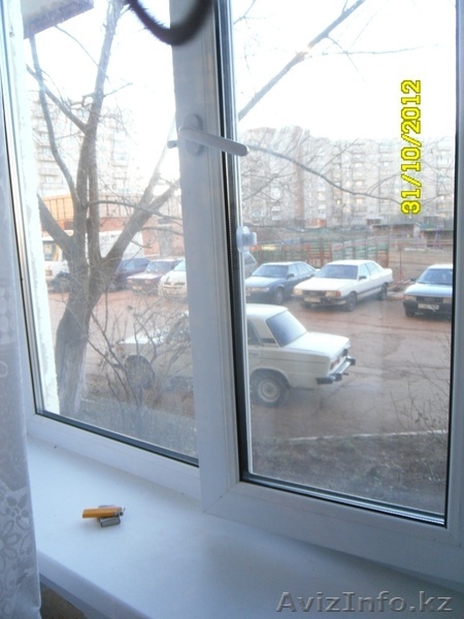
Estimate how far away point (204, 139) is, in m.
0.788
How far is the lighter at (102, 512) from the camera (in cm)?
100.3
